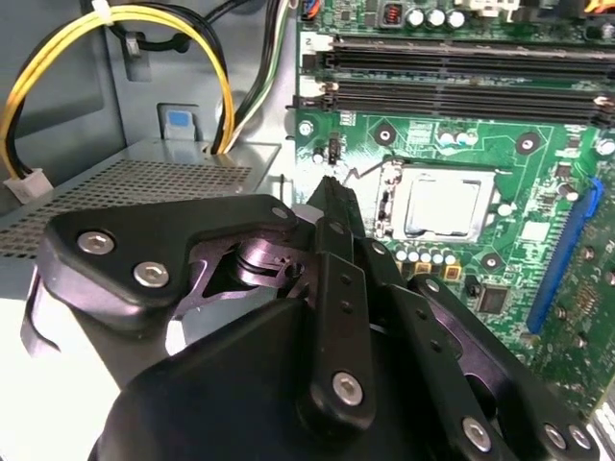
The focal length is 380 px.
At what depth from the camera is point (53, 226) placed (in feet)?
0.227

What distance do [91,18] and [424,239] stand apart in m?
0.195

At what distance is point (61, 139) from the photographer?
18.8 centimetres

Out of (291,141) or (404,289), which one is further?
(291,141)

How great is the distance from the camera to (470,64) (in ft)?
0.599

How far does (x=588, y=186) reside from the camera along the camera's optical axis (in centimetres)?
20.3

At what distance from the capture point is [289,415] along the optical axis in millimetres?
62

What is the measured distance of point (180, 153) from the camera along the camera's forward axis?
0.211 metres

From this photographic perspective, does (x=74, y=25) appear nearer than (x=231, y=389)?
No

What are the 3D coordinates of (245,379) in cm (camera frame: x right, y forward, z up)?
(-1.0, 6.5, -2.6)

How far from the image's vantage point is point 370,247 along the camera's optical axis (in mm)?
126

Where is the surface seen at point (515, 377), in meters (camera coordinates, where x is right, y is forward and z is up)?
(0.051, 0.092, -0.037)

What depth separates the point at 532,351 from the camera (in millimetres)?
266

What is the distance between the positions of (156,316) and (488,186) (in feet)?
0.644

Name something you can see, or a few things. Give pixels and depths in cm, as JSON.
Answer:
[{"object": "motherboard", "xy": [537, 105], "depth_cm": 18.9}]

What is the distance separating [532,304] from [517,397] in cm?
18.9

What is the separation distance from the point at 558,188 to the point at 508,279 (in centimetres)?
6.5

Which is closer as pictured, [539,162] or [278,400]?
[278,400]
